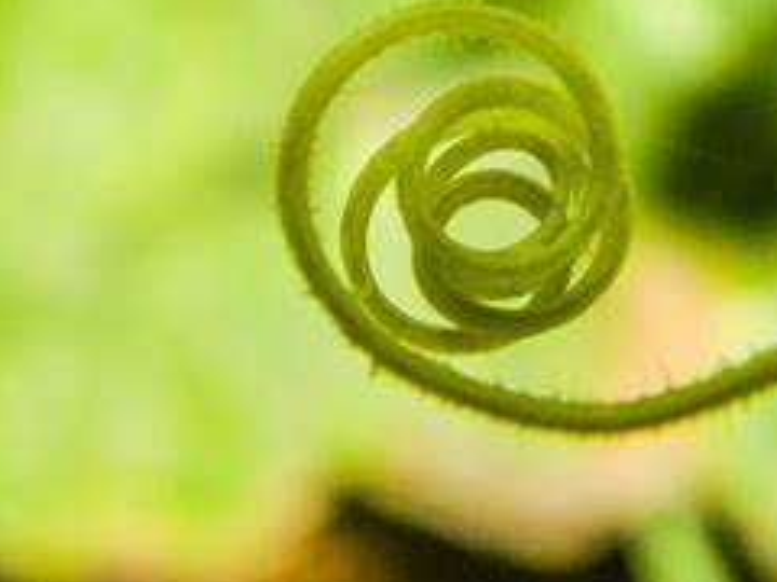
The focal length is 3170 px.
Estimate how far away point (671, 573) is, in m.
0.164
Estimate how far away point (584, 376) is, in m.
0.166
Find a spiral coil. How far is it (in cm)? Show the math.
Pixel: (464, 182)
Endpoints: (403, 344), (545, 30)
Span in the image = sqrt((545 - 403)**2 + (344 - 30)**2) = 345 px
Actual span ~ 1.4 cm
Distance = focal length * actual span / span in the image = 3170 * 1.4 / 345 = 12.9 cm
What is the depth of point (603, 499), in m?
0.163
